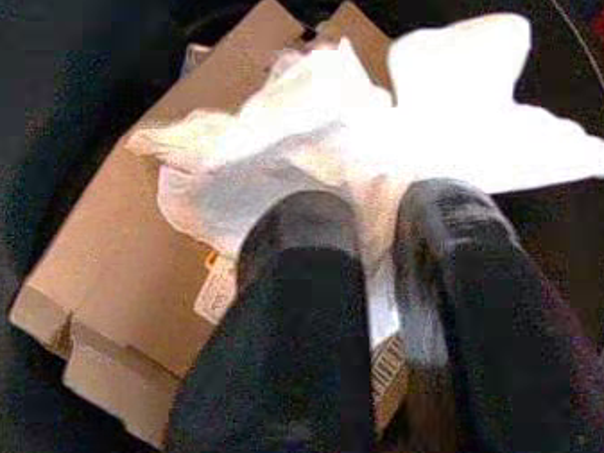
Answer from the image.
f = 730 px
- more distant: the spot at pixel 321,213 or the crumpled white tissue at 370,133: the crumpled white tissue at 370,133
- greater camera distance (the spot at pixel 60,77, the spot at pixel 29,13): the spot at pixel 60,77
- distance camera to the spot at pixel 135,86: 39.3 centimetres
- the crumpled white tissue at 370,133 ↔ the spot at pixel 6,128 distance: 26.0 centimetres
- the spot at pixel 90,104 camera range: 37.7 centimetres
- distance camera to the spot at pixel 6,128: 32.3 centimetres
- range to the spot at pixel 389,15: 36.3 centimetres
